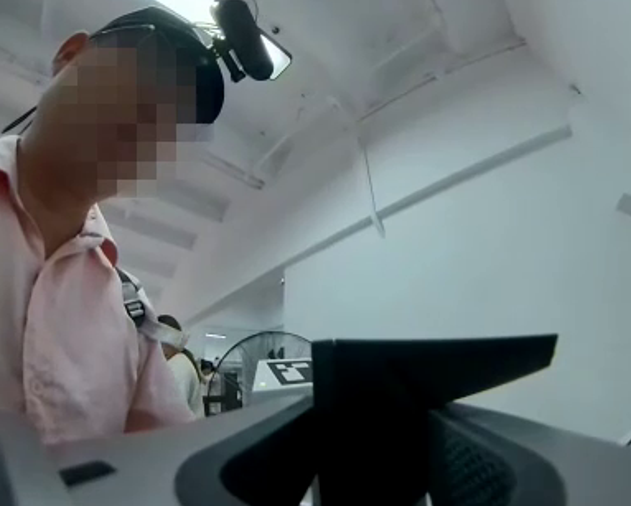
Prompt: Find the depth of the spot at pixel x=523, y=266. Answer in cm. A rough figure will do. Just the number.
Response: 86

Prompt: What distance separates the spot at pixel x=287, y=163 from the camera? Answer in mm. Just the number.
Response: 2719

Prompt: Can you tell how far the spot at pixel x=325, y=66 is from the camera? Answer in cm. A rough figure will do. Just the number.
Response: 178

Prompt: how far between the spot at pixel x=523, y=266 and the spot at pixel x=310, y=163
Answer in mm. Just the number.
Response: 2009

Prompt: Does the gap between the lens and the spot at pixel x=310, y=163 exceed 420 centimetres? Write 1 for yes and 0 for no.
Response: 0

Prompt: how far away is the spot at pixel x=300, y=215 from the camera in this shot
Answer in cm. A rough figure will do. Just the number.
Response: 220

